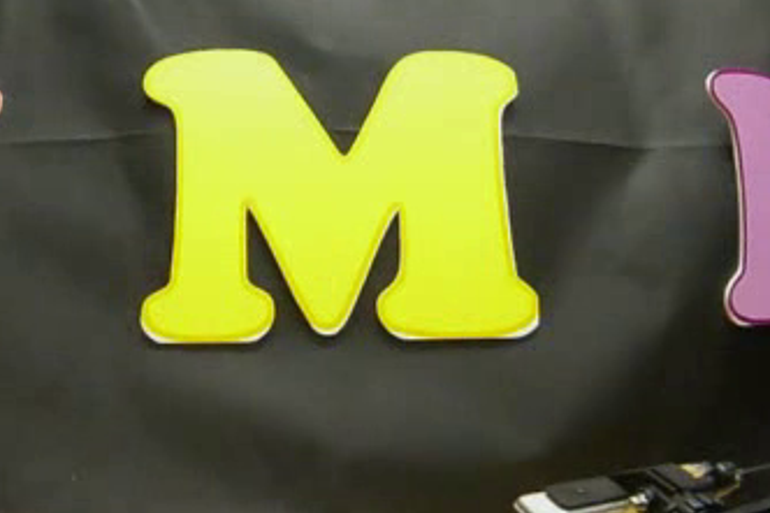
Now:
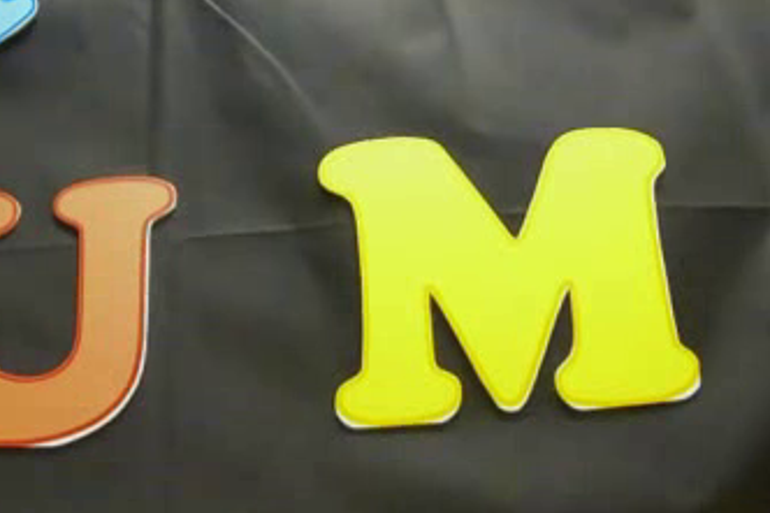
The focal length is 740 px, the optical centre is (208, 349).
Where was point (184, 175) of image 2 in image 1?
[12, 82]
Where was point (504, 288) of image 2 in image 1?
[328, 206]
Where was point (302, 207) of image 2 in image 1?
[125, 116]
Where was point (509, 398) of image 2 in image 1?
[325, 320]
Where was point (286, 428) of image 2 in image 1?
[91, 340]
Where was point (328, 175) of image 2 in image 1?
[152, 83]
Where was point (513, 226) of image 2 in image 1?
[343, 143]
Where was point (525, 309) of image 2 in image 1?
[349, 229]
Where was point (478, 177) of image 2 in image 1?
[311, 93]
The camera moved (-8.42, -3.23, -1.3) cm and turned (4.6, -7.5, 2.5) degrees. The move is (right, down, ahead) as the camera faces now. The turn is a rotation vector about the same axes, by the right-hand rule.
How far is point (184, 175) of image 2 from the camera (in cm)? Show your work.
In image 1: (12, 82)
Lens distortion: too large to triangulate
Depth by eye ~ 66.9 cm
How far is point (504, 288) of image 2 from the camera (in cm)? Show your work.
In image 1: (328, 206)
Lens distortion: too large to triangulate
Depth by eye ~ 60.9 cm
